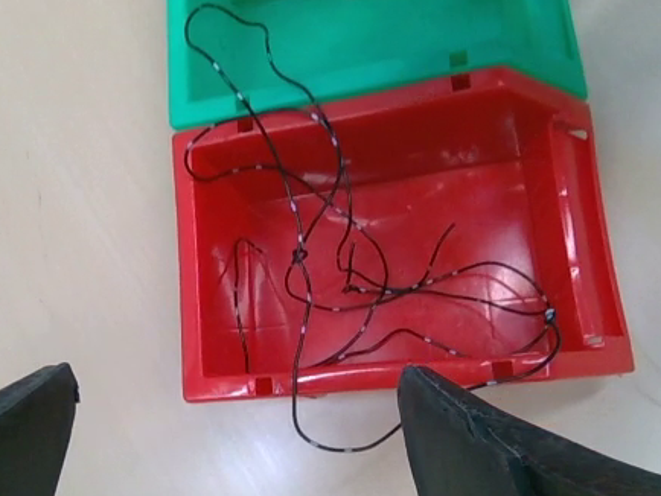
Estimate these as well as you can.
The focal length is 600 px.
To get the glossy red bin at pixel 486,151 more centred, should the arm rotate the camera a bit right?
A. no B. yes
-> B. yes
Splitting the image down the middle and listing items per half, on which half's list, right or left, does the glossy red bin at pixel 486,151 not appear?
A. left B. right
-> A. left
